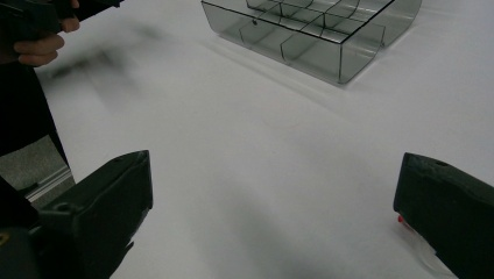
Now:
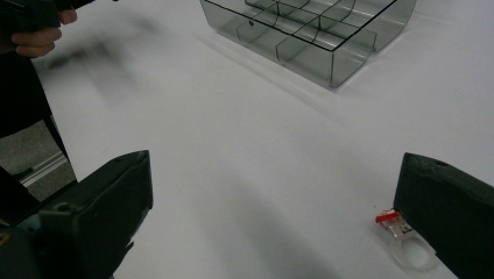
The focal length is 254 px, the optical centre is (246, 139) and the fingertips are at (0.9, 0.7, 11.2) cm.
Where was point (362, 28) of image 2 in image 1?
[370, 21]
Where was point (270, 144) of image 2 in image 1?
[277, 144]
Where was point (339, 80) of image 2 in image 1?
[348, 77]
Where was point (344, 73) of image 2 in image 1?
[352, 69]
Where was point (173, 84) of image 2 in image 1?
[175, 88]
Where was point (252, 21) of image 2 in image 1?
[255, 20]
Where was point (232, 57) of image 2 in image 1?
[235, 59]
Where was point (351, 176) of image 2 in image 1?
[363, 175]
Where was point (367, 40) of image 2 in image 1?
[375, 34]
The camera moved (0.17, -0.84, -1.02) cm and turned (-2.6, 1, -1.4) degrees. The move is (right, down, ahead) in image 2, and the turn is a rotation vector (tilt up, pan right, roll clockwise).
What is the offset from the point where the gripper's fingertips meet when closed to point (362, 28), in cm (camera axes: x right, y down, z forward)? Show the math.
Same point in image 1: (370, 21)
Lens distortion: small
Corrected for the turn = (370, 21) rotated by (2.6, -1, 1.4) degrees = (370, 11)
Disparity in y = 11 − 28 = -17 px
Pixels from centre = 11 − 139 = -128 px
Depth = (focal length × move down − pixels from centre × move ahead) / disparity = (254 × (-0.84) − (-128) × (-1.02)) / (-17) = (-213.36 − 130.56) / (-17) = -343.92 / (-17) = 20.2 cm
Right of the camera = (x − centre x) × depth / focal length = (362 − 246) × 20.2 / 254 = 9.2 cm
Down from the camera = (y − centre y) × depth / focal length = (28 − 139) × 20.2 / 254 = -8.8 cm
From the fingertips = (right, down, depth) − fingertips = (9.2, -8.8, 20.2) − (0.9, 0.7, 11.2) = (8.3, -9.5, 9.0) cm
If I closed now, would that point be between the fingertips? no
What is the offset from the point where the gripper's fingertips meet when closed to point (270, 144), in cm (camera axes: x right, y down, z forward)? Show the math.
Same point in image 1: (277, 144)
Lens distortion: small
Corrected for the turn = (277, 144) rotated by (2.6, -1, 1.4) degrees = (273, 133)
Disparity in y = 133 − 144 = -11 px
Pixels from centre = 133 − 139 = -6 px
Depth = (focal length × move down − pixels from centre × move ahead) / disparity = (254 × (-0.84) − (-6) × (-1.02)) / (-11) = (-213.36 − 6.12) / (-11) = -219.48 / (-11) = 20.0 cm
Right of the camera = (x − centre x) × depth / focal length = (270 − 246) × 20.0 / 254 = 1.9 cm
Down from the camera = (y − centre y) × depth / focal length = (144 − 139) × 20.0 / 254 = 0.4 cm
From the fingertips = (right, down, depth) − fingertips = (1.9, 0.4, 20.0) − (0.9, 0.7, 11.2) = (1.0, -0.3, 8.8) cm
If I closed now, would that point be between the fingertips? no
